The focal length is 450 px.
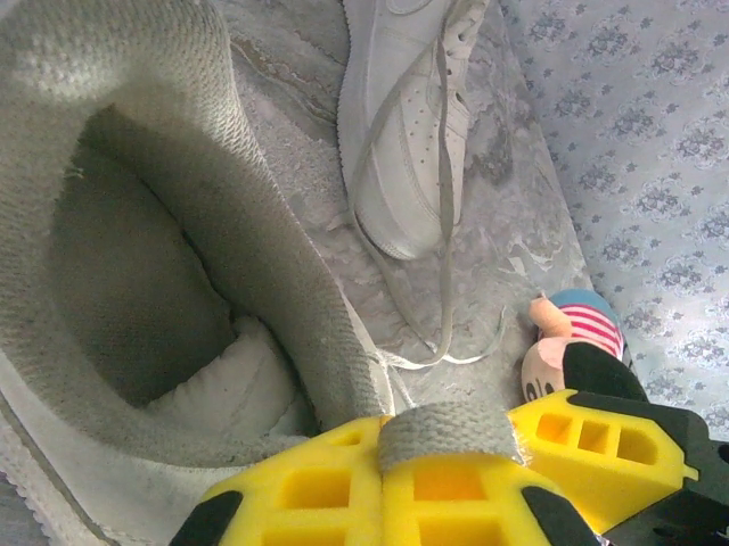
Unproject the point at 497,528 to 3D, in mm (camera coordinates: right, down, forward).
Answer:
(17, 33, 58)

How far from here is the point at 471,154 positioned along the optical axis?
42.8cm

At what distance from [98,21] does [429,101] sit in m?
0.21

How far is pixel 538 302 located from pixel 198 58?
390 millimetres

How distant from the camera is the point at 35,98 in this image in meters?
0.06

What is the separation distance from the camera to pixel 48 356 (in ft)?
0.26

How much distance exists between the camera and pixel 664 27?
22.36 inches

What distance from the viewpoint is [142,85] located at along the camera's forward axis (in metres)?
0.08

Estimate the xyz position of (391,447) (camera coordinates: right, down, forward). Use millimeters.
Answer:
(3, 27, 69)

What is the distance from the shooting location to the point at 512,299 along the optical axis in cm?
42.7

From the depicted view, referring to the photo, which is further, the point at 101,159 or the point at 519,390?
the point at 519,390

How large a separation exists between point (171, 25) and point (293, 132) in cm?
18.7

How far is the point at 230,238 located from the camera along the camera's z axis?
0.392 ft

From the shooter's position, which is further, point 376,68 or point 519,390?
point 519,390

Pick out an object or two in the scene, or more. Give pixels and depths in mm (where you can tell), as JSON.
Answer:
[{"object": "flat white lace", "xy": [450, 430]}, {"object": "small black-and-pink plush toy", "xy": [575, 341], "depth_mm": 374}]

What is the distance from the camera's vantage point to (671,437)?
133 millimetres
